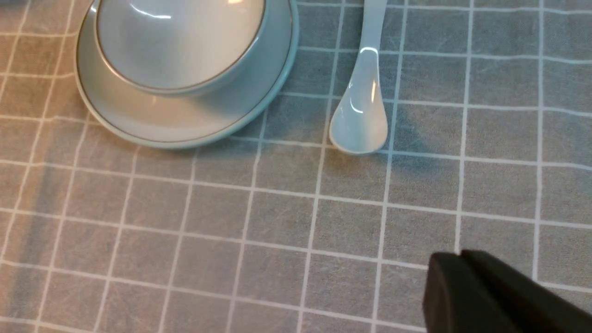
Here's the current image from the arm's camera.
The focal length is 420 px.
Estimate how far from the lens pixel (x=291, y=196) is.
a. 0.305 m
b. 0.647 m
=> a. 0.305 m
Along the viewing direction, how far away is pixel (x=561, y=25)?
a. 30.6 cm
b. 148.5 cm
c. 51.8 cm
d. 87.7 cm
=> a. 30.6 cm
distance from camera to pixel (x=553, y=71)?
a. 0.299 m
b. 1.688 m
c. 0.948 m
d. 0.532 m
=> a. 0.299 m
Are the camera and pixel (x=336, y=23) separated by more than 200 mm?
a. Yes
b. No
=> a. Yes
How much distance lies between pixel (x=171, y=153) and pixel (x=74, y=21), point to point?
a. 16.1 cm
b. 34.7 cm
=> a. 16.1 cm
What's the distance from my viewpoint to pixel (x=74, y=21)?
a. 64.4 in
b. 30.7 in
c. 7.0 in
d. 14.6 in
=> d. 14.6 in
